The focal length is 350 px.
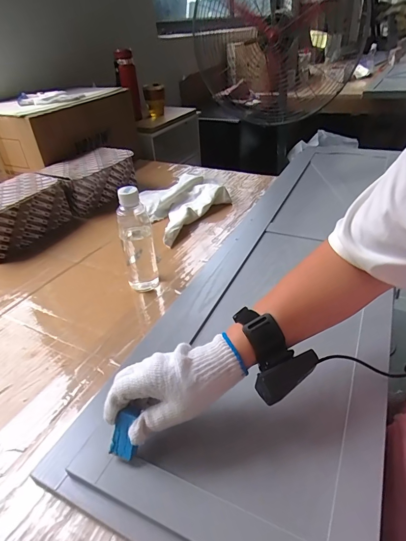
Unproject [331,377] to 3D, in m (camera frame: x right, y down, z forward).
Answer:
(0.163, 0.136, 0.442)

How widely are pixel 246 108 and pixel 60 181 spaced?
51.62 inches

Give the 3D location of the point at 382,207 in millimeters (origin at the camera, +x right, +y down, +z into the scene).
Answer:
(163, -57, 316)

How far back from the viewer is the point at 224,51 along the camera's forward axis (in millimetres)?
2293

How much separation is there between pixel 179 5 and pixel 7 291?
6.654 feet

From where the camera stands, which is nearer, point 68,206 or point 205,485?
point 205,485

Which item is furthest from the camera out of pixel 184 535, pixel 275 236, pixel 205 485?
pixel 275 236

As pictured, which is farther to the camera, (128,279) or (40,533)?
(128,279)

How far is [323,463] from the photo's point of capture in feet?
1.17

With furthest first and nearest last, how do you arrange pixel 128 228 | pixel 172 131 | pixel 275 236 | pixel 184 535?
1. pixel 172 131
2. pixel 275 236
3. pixel 128 228
4. pixel 184 535

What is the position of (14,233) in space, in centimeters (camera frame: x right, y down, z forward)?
(-43.1, -8.5, 79.6)

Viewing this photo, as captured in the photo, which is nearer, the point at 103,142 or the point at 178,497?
the point at 178,497

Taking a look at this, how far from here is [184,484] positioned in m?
0.34

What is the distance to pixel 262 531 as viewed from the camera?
310 mm

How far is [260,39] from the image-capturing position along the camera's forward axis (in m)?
1.35

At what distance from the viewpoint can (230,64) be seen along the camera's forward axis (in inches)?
92.94

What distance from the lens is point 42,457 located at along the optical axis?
15.73 inches

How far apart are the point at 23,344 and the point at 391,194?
1.827 feet

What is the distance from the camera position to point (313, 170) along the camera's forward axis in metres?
1.05

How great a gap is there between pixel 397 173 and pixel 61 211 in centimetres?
81.7

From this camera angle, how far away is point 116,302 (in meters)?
0.64

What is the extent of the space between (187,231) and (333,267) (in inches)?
20.50

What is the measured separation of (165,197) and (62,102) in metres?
0.47
